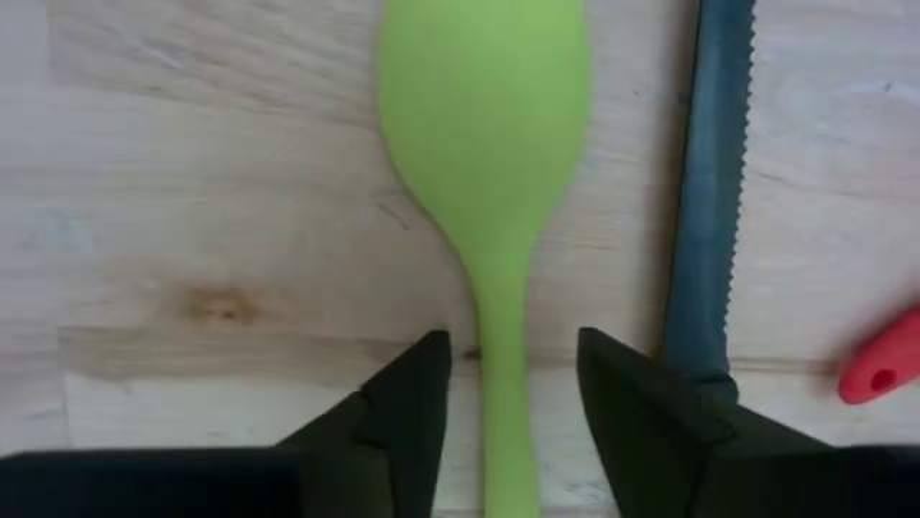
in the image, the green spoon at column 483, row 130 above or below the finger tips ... Above.
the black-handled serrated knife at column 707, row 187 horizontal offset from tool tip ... 4 cm to the right.
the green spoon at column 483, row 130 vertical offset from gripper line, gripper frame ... 5 cm up.
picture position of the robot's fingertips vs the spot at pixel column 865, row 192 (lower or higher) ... Lower.
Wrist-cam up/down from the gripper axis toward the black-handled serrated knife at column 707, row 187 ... Up.
